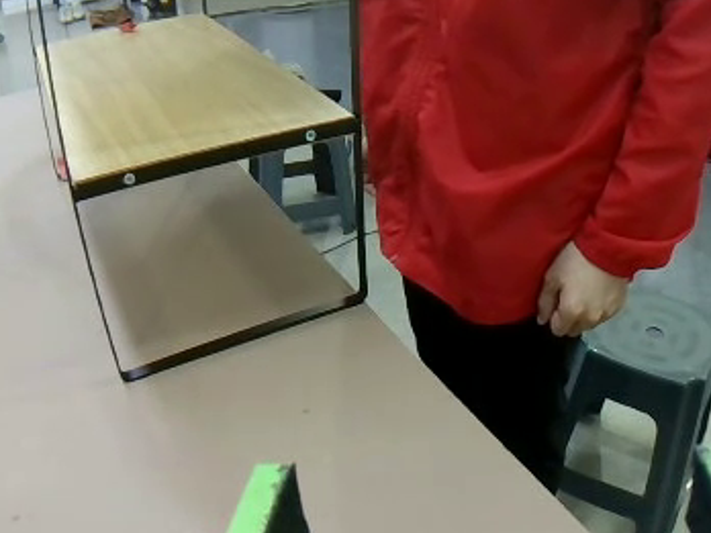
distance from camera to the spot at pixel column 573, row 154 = 0.647 meters.
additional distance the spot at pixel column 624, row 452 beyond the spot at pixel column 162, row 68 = 0.840 meters.
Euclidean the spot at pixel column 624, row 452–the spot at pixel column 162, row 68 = 1.272 meters.
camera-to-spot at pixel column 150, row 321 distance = 0.592 meters.
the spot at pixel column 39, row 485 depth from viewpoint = 0.443 meters.
